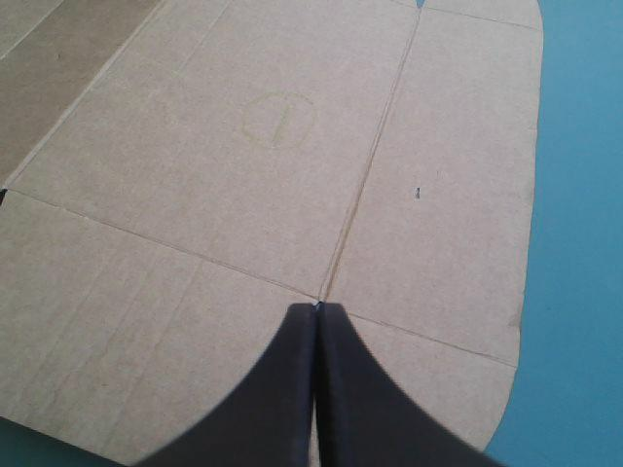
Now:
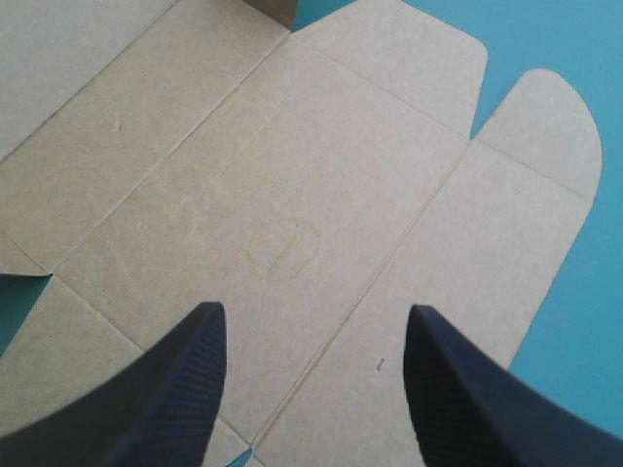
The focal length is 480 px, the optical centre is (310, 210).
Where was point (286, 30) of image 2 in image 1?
out of view
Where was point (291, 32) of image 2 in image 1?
out of view
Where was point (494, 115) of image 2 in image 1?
out of view
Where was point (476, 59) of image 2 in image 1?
out of view
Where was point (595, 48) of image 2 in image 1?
out of view
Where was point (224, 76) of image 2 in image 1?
out of view
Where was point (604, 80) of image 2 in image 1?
out of view
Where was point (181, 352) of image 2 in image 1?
on the gripper
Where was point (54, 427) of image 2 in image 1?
on the gripper
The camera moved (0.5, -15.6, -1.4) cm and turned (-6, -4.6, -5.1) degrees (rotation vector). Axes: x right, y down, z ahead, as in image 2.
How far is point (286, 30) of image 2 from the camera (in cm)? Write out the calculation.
Match in image 1: out of view, so can't triangulate
Estimated depth: about 44.7 cm
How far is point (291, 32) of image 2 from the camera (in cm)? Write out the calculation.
Match in image 1: out of view, so can't triangulate
Estimated depth: about 44.7 cm
